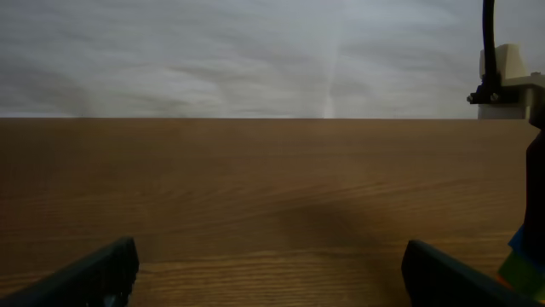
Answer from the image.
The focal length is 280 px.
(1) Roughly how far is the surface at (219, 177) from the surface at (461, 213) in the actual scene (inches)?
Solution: 14.3 inches.
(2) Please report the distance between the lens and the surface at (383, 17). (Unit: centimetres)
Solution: 57.6 centimetres.
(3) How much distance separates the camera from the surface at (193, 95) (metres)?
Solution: 0.608 metres.
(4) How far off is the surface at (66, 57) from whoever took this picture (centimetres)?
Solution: 53.8 centimetres.
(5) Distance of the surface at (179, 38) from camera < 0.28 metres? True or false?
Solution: False.
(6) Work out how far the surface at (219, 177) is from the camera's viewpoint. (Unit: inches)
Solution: 17.2 inches.
